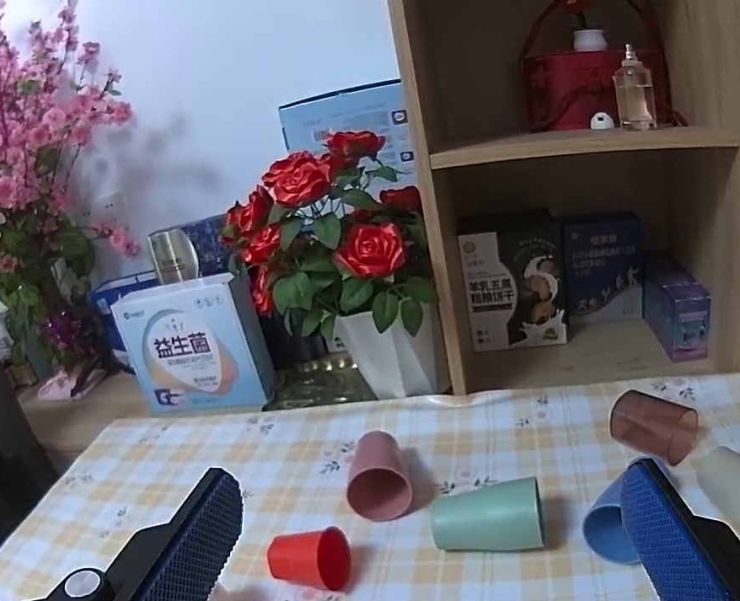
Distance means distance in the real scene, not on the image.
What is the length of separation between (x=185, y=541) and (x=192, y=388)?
903mm

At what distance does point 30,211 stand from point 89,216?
0.197 metres

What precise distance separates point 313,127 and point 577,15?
1.666ft

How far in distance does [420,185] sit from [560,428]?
356 mm

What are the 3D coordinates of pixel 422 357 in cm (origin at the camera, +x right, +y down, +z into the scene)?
(7.5, 8.2, 74.2)

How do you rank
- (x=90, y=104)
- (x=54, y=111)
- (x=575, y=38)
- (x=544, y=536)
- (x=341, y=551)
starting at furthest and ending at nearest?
1. (x=90, y=104)
2. (x=54, y=111)
3. (x=575, y=38)
4. (x=341, y=551)
5. (x=544, y=536)

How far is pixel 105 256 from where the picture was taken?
122.4 cm

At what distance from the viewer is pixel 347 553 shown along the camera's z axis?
48.2cm

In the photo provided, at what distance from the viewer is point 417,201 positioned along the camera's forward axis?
738mm

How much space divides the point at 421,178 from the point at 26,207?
93.8cm

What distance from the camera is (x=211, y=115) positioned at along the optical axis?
1.037 meters

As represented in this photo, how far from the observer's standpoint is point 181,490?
0.667m

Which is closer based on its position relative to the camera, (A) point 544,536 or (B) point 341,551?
(A) point 544,536

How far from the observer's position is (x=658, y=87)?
2.339 ft

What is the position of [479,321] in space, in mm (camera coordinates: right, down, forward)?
(191, 36, 903)

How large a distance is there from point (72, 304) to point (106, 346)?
159mm

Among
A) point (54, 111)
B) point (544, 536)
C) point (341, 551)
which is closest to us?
point (544, 536)

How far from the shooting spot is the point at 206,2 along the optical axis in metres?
0.944

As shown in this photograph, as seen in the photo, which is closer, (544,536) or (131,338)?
(544,536)

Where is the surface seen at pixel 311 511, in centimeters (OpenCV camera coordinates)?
(-7.3, 24.7, 57.9)

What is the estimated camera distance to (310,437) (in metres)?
0.738

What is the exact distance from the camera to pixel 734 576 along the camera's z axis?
0.061 m

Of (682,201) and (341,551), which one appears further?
(682,201)
